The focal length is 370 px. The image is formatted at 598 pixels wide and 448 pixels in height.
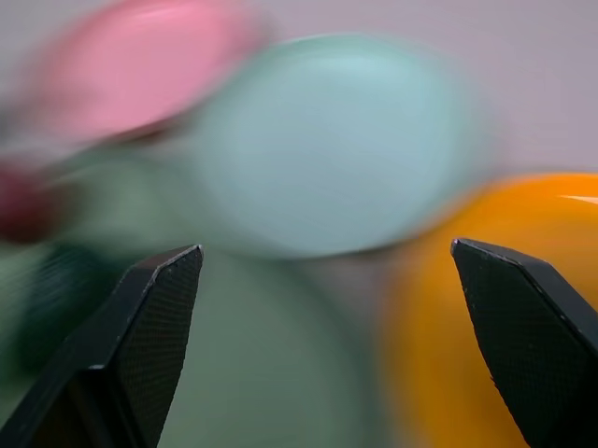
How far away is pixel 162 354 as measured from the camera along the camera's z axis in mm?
73

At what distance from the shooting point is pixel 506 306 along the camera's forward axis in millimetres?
78

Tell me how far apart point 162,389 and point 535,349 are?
0.237ft

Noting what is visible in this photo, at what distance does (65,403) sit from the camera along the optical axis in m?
0.054

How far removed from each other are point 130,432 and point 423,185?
0.206 meters

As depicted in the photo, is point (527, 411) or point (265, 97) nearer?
point (527, 411)

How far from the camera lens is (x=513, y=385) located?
75 millimetres

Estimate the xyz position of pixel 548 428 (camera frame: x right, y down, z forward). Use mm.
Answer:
(46, 37, 66)

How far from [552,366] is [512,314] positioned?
0.013m

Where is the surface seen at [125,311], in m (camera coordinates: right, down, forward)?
(-0.029, 0.015, 0.064)

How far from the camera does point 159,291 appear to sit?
7.3 cm

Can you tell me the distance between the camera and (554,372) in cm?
6.4

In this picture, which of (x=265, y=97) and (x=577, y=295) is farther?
(x=265, y=97)

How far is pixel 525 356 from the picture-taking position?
7.2 centimetres

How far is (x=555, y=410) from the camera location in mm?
64

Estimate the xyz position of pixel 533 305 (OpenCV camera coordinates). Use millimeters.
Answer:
(45, 16, 69)

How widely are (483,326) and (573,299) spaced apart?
0.081ft

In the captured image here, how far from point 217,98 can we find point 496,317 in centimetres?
26.5

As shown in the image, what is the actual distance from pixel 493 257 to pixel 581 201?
17.3 centimetres

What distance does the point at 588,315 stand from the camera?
6.3cm
